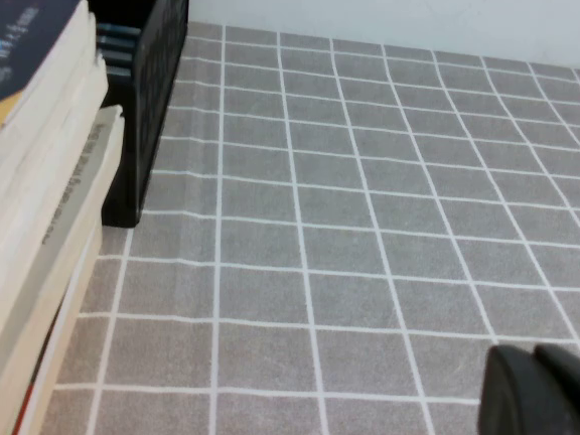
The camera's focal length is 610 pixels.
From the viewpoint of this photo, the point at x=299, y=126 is 45.8 centimeters away.
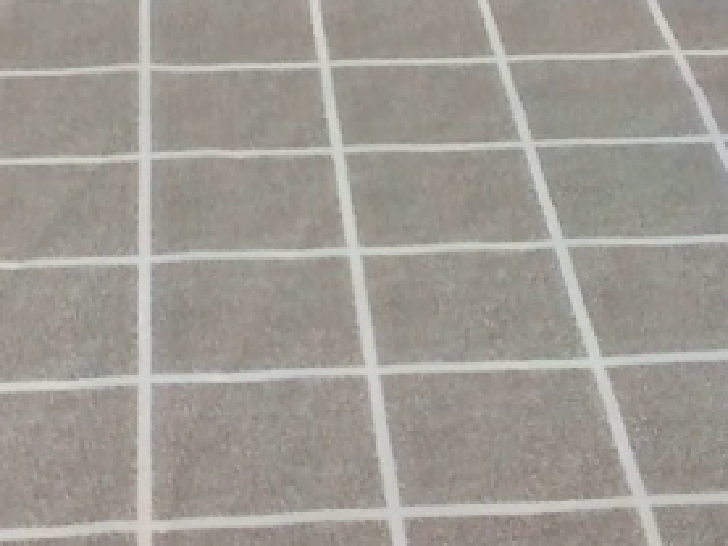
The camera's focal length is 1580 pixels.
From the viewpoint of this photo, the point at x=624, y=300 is 37.7 centimeters away.
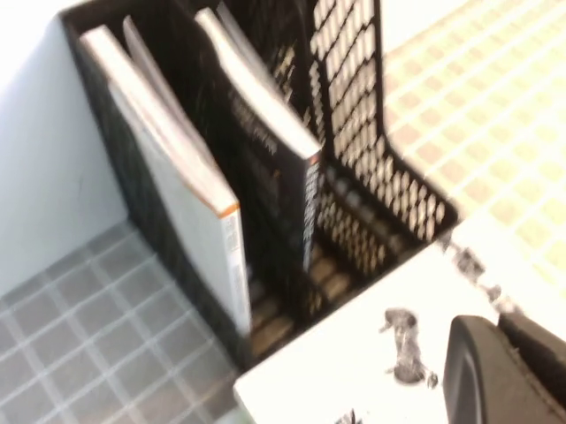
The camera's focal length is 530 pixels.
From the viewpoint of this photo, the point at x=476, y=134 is 77.6 centimeters away.
